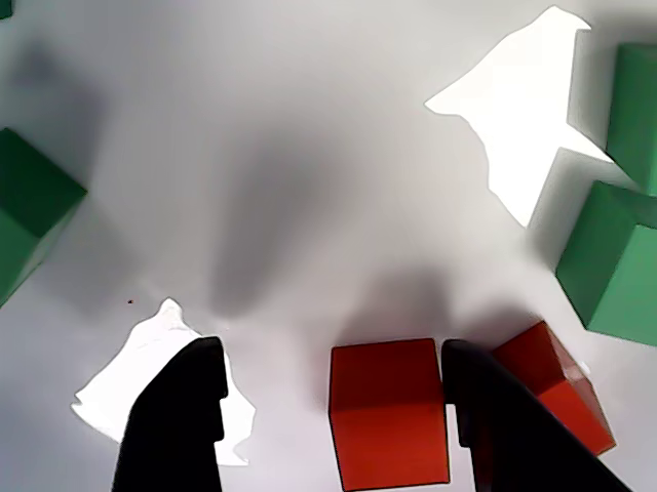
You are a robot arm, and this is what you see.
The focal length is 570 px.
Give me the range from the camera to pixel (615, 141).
Approx. 9.8 centimeters
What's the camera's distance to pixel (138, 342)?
Approx. 11.5 centimeters
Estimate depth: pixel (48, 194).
Approx. 9.1 centimeters
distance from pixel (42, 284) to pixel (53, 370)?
Approx. 2.5 centimeters
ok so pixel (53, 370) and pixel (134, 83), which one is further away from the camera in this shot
Pixel (53, 370)
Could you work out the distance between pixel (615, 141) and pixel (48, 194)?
Approx. 10.9 centimeters
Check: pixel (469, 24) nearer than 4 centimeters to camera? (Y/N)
N
